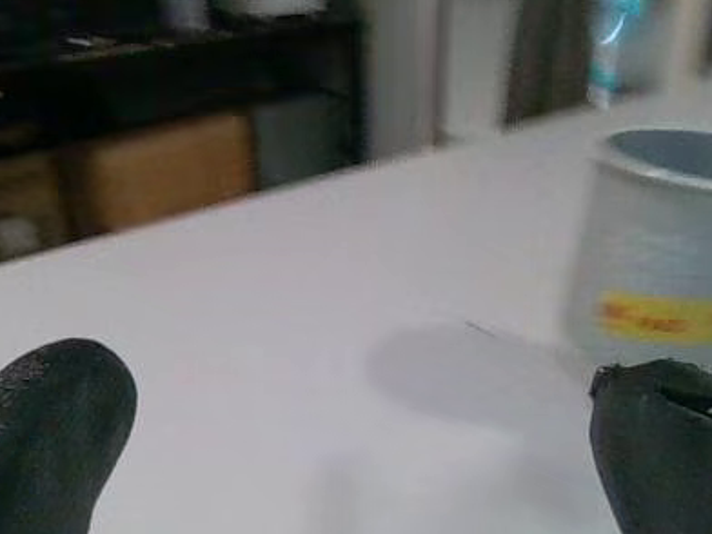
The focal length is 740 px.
Query: Let me know the depth of pixel <442, 380>.
a. 9 in b. 13 in
Result: b.
Query: For this image, determine the depth of pixel <57, 362>.
a. 5 in b. 3 in
Result: b.
Query: Give me the difference in range between pixel <654, 335> and pixel <674, 491>, the first being farther.
a. 33 in b. 7 in c. 15 in
Result: b.
Query: Give the depth of pixel <669, 429> relative to the camera.
a. 3 in b. 2 in
Result: a.
Query: Camera-wise, pixel <649, 509> or pixel <509, 431>, which is closer?
a. pixel <509, 431> b. pixel <649, 509>
Result: b.
